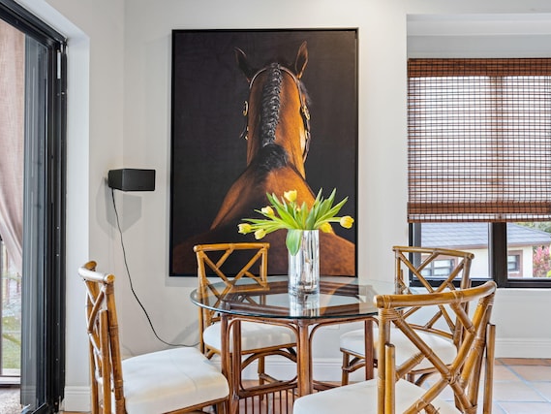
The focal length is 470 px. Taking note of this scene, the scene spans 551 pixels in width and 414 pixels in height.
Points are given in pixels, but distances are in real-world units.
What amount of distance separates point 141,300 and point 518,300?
2701 millimetres

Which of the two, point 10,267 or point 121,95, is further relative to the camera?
point 121,95

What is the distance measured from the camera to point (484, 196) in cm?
346

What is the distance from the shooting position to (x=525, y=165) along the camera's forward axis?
346cm

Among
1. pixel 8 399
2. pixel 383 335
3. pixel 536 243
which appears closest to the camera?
pixel 383 335

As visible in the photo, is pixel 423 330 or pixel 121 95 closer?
pixel 423 330

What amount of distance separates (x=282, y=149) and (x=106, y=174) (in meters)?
1.10

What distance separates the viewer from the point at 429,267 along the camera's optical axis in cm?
371

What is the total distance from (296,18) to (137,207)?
162 centimetres

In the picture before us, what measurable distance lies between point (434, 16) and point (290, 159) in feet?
4.47

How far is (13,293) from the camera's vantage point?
2.27 m

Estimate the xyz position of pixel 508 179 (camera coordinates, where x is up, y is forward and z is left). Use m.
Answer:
(0.20, 3.46, -1.70)

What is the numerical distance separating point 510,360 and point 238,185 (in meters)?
2.33

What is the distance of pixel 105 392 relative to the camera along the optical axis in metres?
1.69

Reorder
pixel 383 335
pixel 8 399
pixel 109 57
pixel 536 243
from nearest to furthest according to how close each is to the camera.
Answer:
pixel 383 335 < pixel 8 399 < pixel 109 57 < pixel 536 243

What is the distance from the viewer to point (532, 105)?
3.47 m

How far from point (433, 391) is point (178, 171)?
2176 mm

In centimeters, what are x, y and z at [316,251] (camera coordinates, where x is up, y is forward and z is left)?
(-20, 214, -18)

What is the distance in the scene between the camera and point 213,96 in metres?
3.12

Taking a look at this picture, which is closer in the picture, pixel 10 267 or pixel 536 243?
pixel 10 267

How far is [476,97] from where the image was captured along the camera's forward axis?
3491 millimetres

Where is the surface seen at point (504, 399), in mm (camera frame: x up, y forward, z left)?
(-1117, 2747, -1325)

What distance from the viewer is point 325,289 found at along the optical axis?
7.60 ft
